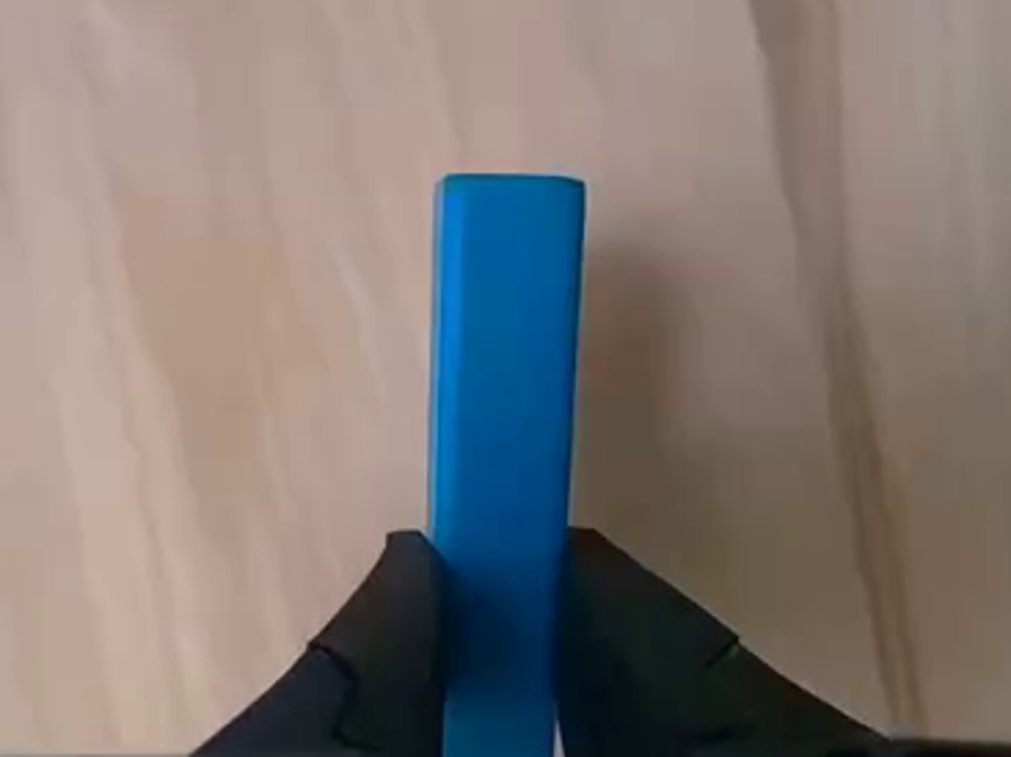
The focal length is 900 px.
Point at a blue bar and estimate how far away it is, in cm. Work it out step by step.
Position in the image: (505, 216)
Endpoints: (430, 499), (565, 504)
Span in pixels = sqrt((565 - 430)^2 + (504 - 499)^2) = 135 px
Real span: about 1.5 cm
Distance from the camera = focal length * real span / span in pixels = 900 * 1.5 / 135 = 10.0 cm
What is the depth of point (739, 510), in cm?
13.3
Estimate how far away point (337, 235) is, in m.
0.157
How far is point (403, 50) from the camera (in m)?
0.150
